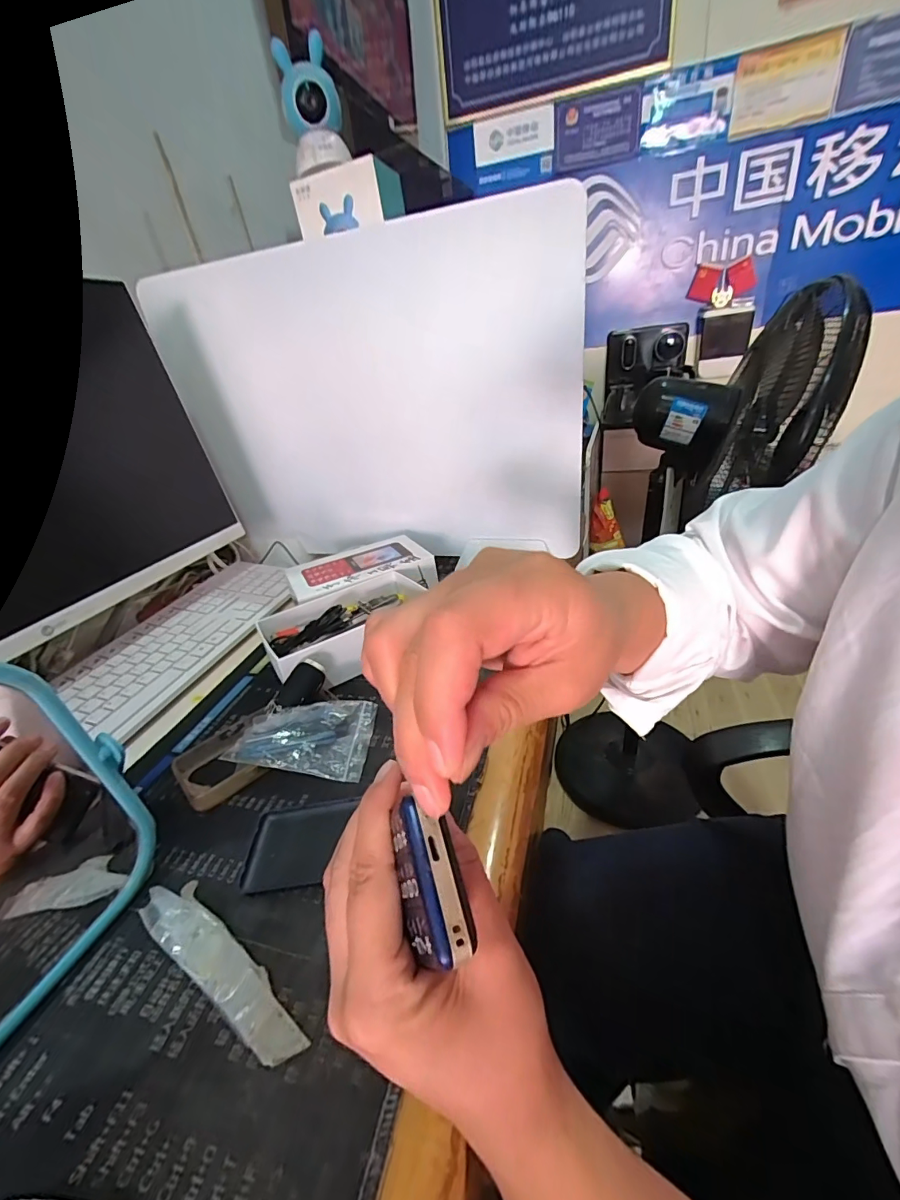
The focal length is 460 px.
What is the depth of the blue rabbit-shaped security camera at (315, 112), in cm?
59.1
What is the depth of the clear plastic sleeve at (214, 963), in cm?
24.8
